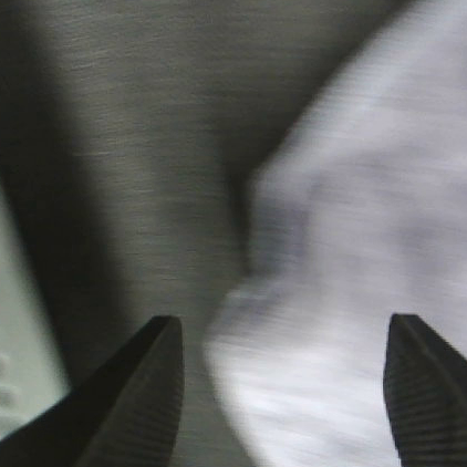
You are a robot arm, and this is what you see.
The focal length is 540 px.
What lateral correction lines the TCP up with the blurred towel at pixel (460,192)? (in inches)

right: 2.1 inches

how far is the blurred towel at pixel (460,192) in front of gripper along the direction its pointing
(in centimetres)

roughly 5.0 centimetres

